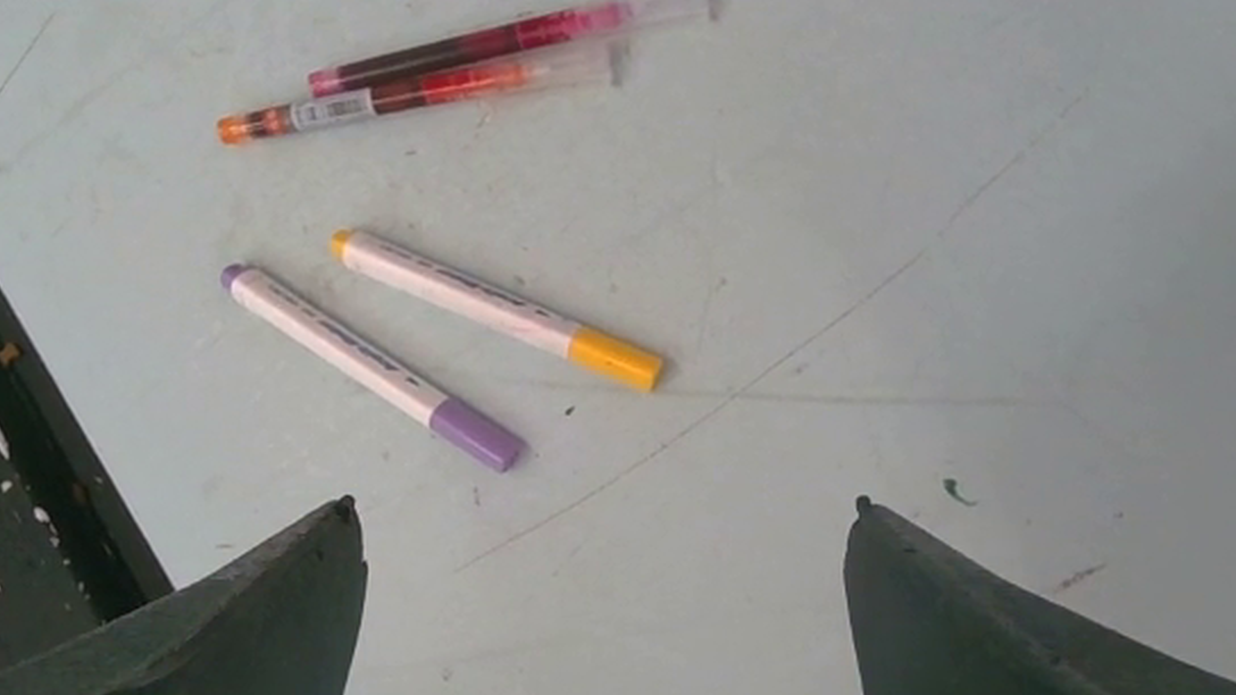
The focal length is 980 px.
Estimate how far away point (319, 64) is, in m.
0.351
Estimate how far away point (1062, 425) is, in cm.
31.7
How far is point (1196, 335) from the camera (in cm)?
31.2
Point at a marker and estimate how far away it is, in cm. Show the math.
Pixel: (453, 421)
Opposite edges: (223, 271), (515, 460)
Span in pixels = sqrt((515 - 223)**2 + (460 - 271)**2) = 348 px
Actual span ~ 12.4 cm
Distance from the camera = focal length * actual span / span in pixels = 980 * 12.4 / 348 = 34.9 cm
